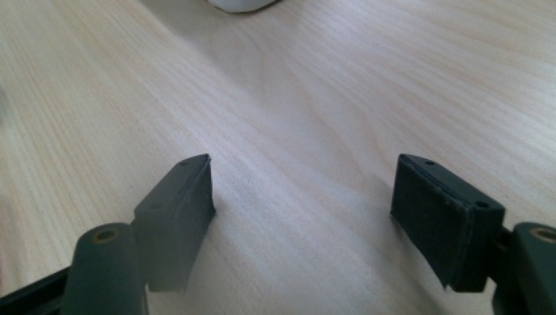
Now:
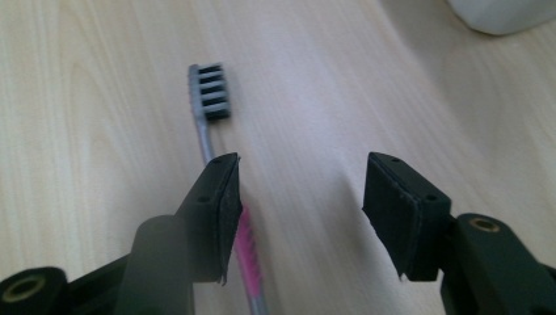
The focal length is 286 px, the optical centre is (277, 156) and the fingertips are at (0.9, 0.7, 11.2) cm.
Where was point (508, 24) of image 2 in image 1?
[248, 1]
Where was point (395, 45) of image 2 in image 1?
[165, 36]
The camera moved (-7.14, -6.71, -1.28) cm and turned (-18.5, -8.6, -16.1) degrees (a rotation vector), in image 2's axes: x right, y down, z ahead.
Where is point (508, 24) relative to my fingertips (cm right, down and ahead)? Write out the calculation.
Same point in image 1: (248, 1)
Lens distortion: small
Without the rotation = (248, 1) rotated by (18.5, 8.6, 16.1) degrees = (362, -147)
Parallax in y = -147 - 24 = -171 px
Pixels from centre = -147 - 156 = -303 px
Depth = (focal length * move down - pixels from centre * move ahead) / parallax = (286 * (-6.71) - (-303) * (-1.28)) / (-171) = (-1919.06 - 387.84) / (-171) = -2306.9 / (-171) = 13.5 cm
Right of the camera = (x - centre x) * depth / focal length = (508 - 277) * 13.5 / 286 = 10.9 cm
Down from the camera = (y - centre y) * depth / focal length = (24 - 156) * 13.5 / 286 = -6.2 cm
From the fingertips = (right, down, depth) - fingertips = (10.9, -6.2, 13.5) - (0.9, 0.7, 11.2) = (10.0, -6.9, 2.3) cm
Between the fingers? no
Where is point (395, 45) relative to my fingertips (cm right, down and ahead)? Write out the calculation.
Same point in image 1: (165, 36)
Lens distortion: small
Without the rotation = (165, 36) rotated by (18.5, 8.6, 16.1) degrees = (250, -113)
Parallax in y = -113 - 45 = -158 px
Pixels from centre = -113 - 156 = -269 px
Depth = (focal length * move down - pixels from centre * move ahead) / parallax = (286 * (-6.71) - (-269) * (-1.28)) / (-158) = (-1919.06 - 344.32) / (-158) = -2263.38 / (-158) = 14.3 cm
Right of the camera = (x - centre x) * depth / focal length = (395 - 277) * 14.3 / 286 = 5.9 cm
Down from the camera = (y - centre y) * depth / focal length = (45 - 156) * 14.3 / 286 = -5.6 cm
From the fingertips = (right, down, depth) - fingertips = (5.9, -5.6, 14.3) - (0.9, 0.7, 11.2) = (5.0, -6.3, 3.1) cm
Between the fingers? no
